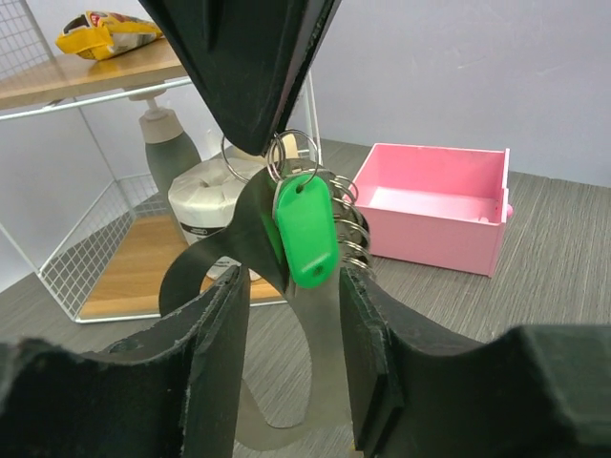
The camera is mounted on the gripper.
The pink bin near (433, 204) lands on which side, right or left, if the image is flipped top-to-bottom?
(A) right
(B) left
(A)
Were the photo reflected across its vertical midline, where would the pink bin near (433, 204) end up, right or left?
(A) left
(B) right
(A)
